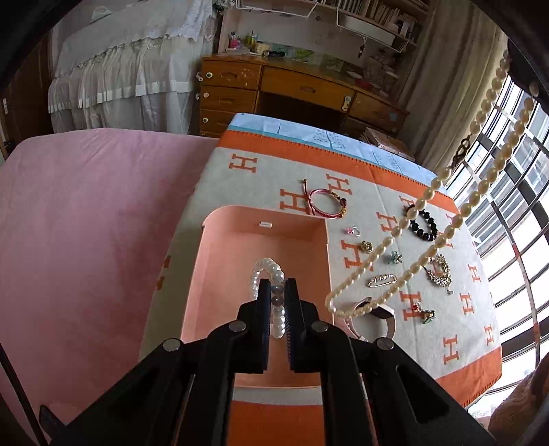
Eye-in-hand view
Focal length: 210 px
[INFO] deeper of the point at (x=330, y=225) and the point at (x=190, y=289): The point at (x=330, y=225).
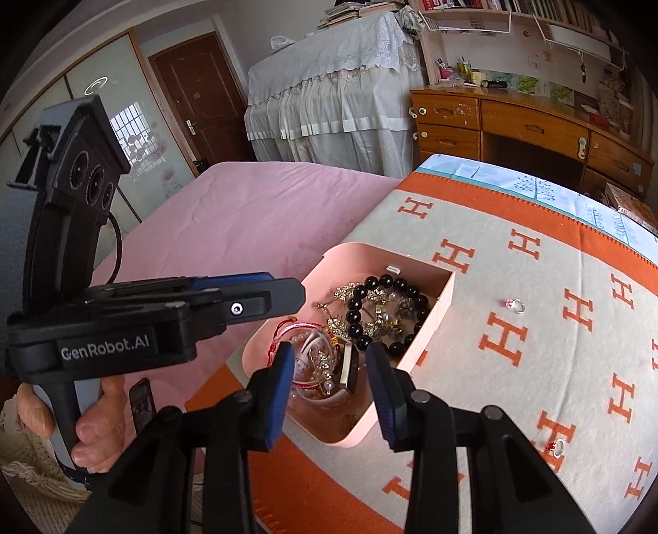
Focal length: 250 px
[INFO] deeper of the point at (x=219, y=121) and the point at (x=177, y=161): The point at (x=219, y=121).
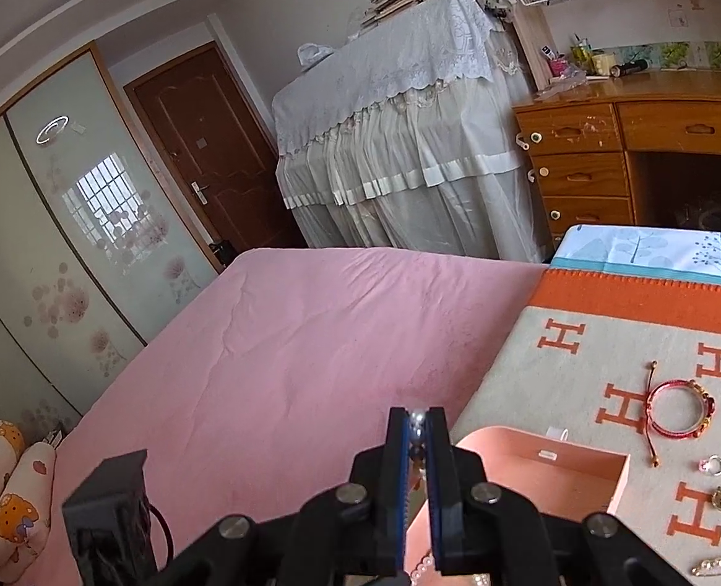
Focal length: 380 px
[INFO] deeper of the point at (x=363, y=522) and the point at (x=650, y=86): The point at (x=650, y=86).
